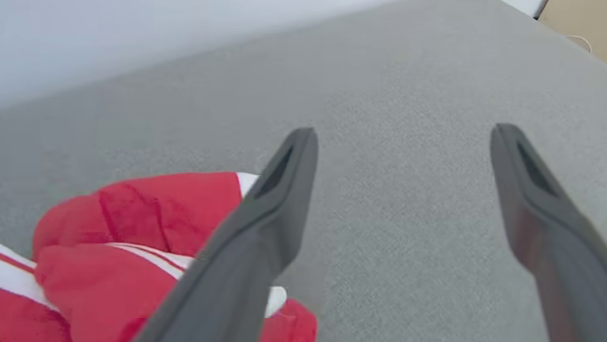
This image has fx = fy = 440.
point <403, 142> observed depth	47.0 cm.
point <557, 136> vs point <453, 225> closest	Point <453, 225>.
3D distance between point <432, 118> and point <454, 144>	4.2 cm.
